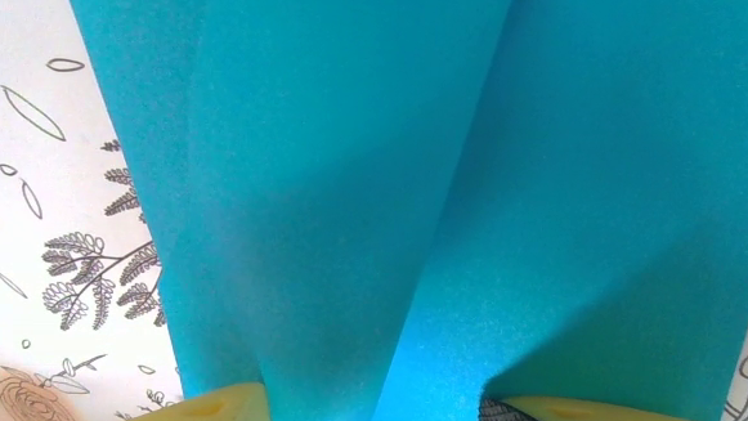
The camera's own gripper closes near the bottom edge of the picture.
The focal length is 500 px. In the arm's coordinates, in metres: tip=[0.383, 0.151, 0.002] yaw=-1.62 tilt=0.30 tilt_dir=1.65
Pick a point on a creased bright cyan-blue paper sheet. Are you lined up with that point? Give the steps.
Creased bright cyan-blue paper sheet: at (310, 66)
Going straight down, the gripper lands at: (393, 402)
Error right in the picture ≈ -0.009 m
Error up in the picture ≈ 0.062 m
Picture right, in the arm's axes = (cos(yaw), sin(yaw)) = (cos(-1.62), sin(-1.62)) = (-0.049, -0.999)
Picture up, in the arm's axes = (-sin(yaw), cos(yaw)) = (0.999, -0.049)
Move = error right · picture right + error up · picture up = -0.009 · (-0.049, -0.999) + 0.062 · (0.999, -0.049) = (0.062, 0.006) m
New position = tip + move = (0.383, 0.151) + (0.062, 0.006) = (0.445, 0.157) m
Length of the move = √(0.062² + 0.006²) = 0.062 m
Lined up (within 0.02 m)? 0.062 ≥ 0.02, so no
